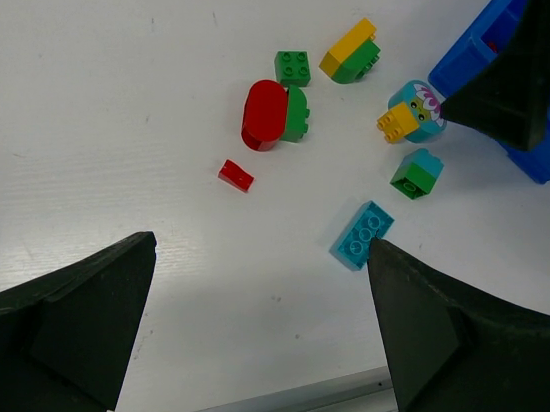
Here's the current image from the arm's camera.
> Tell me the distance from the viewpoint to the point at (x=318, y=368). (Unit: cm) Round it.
37 cm
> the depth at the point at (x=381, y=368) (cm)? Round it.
39 cm
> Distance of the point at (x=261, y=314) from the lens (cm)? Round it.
37 cm
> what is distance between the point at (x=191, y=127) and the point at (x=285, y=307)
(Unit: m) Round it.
0.20 m
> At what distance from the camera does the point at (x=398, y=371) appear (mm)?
112 mm
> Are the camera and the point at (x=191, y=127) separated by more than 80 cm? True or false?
false
